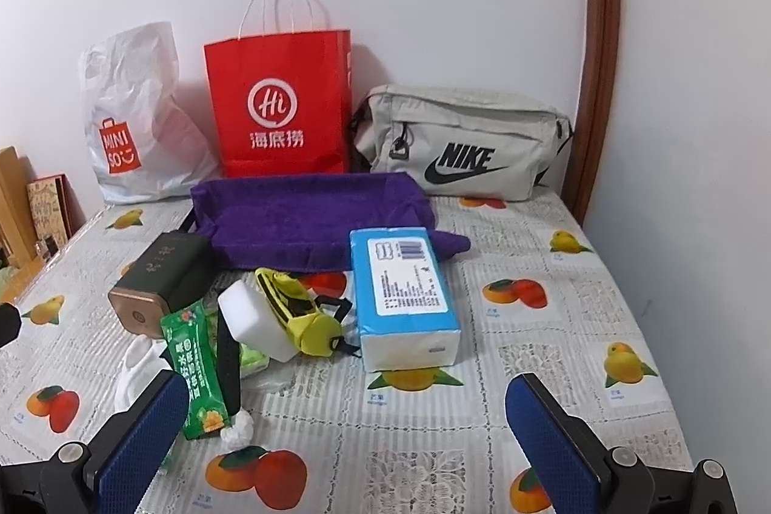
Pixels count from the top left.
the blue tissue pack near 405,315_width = 8.6 cm.
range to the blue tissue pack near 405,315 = 32.0 cm.
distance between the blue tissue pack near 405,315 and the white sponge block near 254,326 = 12.9 cm.
